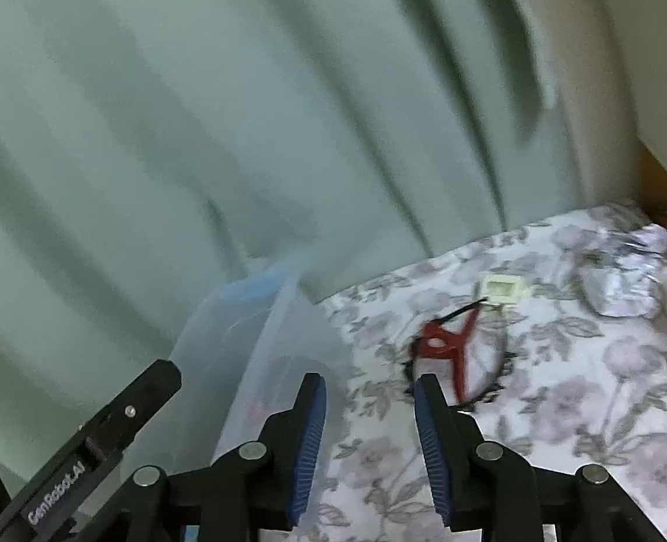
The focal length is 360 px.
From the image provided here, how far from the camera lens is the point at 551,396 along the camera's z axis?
28.0 cm

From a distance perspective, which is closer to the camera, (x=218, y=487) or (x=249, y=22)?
(x=218, y=487)

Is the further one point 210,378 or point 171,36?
point 210,378

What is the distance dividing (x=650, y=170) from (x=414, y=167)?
0.295 m

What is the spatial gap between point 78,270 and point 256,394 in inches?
14.39

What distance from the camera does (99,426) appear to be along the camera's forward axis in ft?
0.343

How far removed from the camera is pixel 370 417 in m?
0.394

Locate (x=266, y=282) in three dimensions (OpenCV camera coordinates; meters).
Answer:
(-0.084, 0.014, 0.448)

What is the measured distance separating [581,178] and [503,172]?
128mm

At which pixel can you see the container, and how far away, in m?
(266, 344), 0.334 m

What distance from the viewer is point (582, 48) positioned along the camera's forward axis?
0.841 ft

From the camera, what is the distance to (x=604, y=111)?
29.8 centimetres

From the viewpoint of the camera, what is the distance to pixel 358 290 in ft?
1.886

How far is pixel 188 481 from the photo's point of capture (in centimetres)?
6.9

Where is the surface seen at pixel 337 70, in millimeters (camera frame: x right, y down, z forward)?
(1, -202, 324)

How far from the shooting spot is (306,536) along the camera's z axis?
319 millimetres

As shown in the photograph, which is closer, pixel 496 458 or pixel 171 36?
pixel 496 458

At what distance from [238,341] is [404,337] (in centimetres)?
25.4
